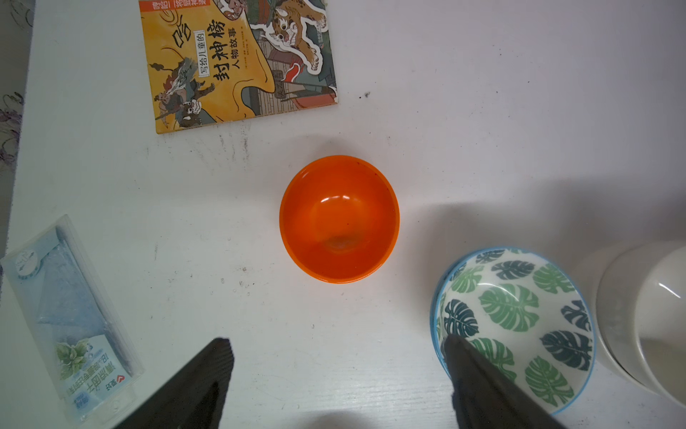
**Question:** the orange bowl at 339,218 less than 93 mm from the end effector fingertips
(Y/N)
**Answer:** N

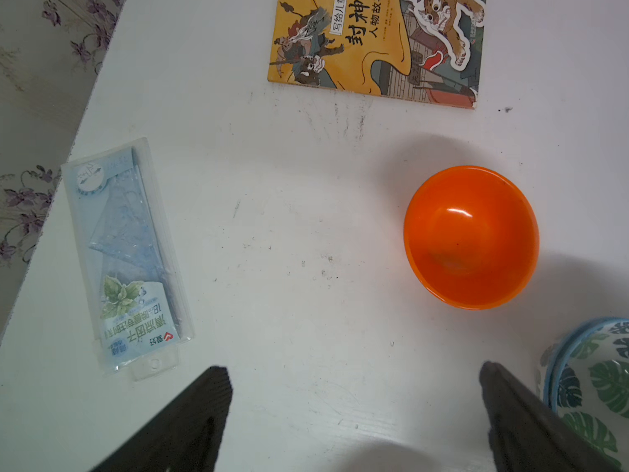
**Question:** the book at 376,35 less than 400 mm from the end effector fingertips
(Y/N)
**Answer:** Y

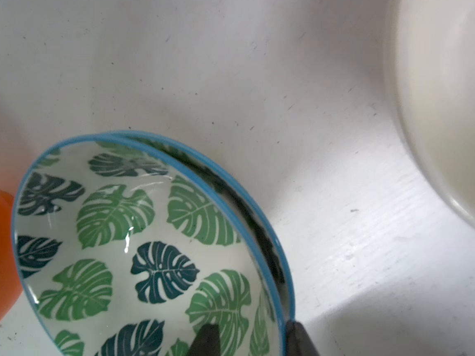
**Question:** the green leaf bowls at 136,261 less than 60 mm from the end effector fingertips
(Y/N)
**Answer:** N

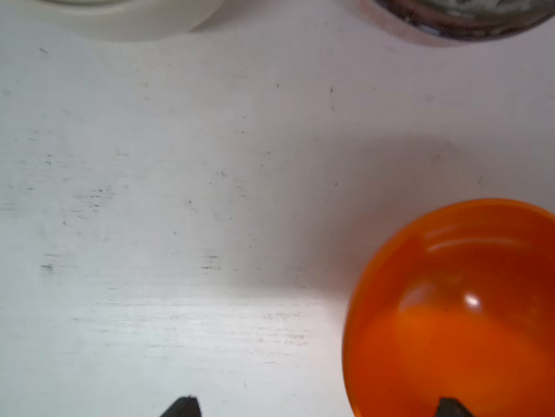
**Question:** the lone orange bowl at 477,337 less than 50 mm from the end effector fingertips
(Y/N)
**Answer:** N

